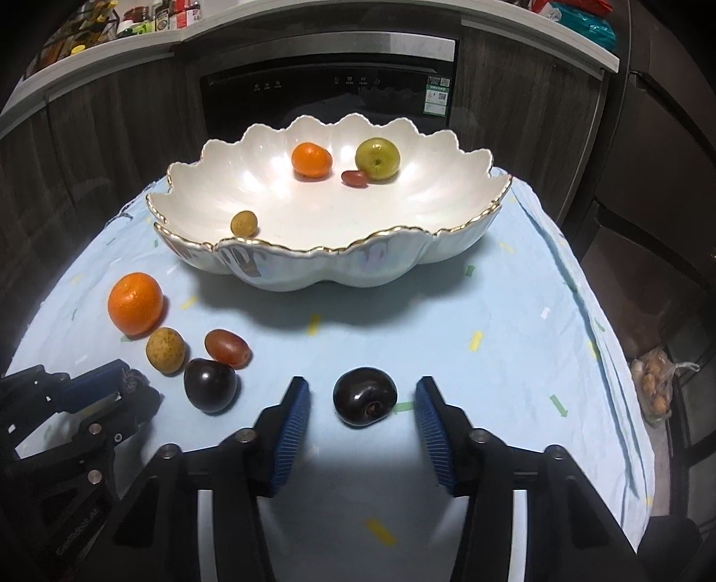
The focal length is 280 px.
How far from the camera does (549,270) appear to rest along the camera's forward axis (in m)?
0.197

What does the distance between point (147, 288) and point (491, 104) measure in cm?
60.5

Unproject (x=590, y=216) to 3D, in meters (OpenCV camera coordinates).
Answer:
(0.495, -0.198, 0.419)

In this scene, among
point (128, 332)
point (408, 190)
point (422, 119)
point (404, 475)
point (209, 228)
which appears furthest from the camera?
point (422, 119)

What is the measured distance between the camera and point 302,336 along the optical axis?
0.154 m

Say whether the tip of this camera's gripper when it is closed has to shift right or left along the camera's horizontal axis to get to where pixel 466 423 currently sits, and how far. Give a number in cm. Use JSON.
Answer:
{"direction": "right", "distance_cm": 3.5}

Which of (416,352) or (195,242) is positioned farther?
(416,352)

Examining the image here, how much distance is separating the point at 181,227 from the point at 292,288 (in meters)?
0.107

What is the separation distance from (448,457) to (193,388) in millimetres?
113

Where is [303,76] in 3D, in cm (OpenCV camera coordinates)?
(-12.2, -48.2, 41.3)

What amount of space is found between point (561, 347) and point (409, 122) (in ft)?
0.916

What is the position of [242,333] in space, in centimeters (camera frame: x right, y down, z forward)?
(-7.2, 1.5, 15.4)

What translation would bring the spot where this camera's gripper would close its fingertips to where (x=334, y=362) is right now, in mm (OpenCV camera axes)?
(-15, -8, 15)

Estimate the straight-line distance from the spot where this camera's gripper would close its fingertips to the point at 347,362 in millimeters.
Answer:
19

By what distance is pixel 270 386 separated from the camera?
0.133 meters

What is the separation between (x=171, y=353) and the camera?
0.124 metres

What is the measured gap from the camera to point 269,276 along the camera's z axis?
0.400 ft

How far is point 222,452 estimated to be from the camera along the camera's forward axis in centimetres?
6.7

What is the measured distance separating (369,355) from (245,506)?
0.105 m

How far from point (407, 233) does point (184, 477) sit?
0.385 feet

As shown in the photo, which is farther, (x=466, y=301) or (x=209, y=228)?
(x=209, y=228)

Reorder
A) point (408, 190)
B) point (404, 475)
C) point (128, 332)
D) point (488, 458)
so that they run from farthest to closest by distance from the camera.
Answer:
point (408, 190)
point (128, 332)
point (404, 475)
point (488, 458)

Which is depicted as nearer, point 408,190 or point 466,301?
point 466,301

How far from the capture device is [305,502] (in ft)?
0.313

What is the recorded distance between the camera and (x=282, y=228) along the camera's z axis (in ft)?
0.705

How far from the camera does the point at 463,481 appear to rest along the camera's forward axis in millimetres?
62

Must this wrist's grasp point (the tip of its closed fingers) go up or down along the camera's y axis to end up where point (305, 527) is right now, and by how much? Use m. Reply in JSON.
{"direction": "down", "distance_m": 0.056}
